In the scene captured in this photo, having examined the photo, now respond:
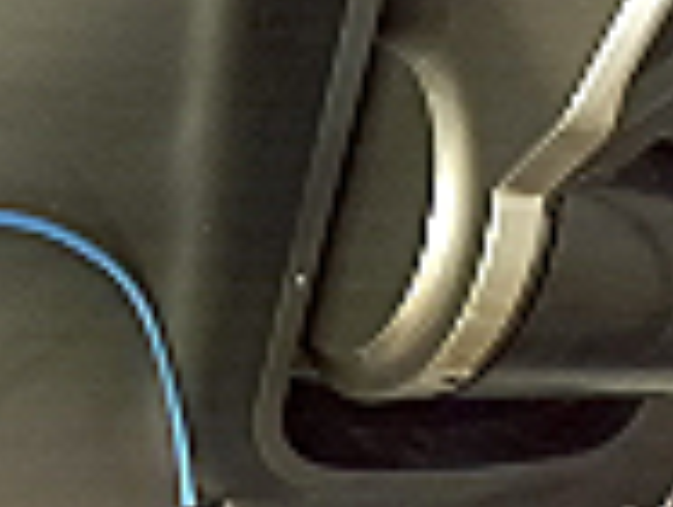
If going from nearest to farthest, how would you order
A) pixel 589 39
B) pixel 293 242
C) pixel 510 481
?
pixel 589 39
pixel 293 242
pixel 510 481

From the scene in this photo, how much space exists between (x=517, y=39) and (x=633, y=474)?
292 millimetres

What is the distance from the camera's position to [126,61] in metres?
0.214

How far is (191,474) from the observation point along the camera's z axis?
234 mm

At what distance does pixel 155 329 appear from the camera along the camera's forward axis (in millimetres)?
219

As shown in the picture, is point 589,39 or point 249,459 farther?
point 249,459

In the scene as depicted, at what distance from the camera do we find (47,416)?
21.0cm

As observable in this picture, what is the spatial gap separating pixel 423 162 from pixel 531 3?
0.050m

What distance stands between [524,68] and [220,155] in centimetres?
10.5

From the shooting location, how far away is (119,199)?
0.216 m

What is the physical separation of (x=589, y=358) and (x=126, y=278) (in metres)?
0.151

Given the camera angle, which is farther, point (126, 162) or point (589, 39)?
point (126, 162)

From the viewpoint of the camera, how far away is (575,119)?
0.554 ft

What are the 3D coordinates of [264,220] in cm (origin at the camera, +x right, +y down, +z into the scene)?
(-2.5, -1.1, 21.9)

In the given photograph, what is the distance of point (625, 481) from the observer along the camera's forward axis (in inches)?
14.59

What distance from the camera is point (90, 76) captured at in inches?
8.18

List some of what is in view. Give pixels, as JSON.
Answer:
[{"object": "blue cable", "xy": [155, 336]}]

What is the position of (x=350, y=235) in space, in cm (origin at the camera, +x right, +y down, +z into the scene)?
(0.4, -0.6, 21.1)
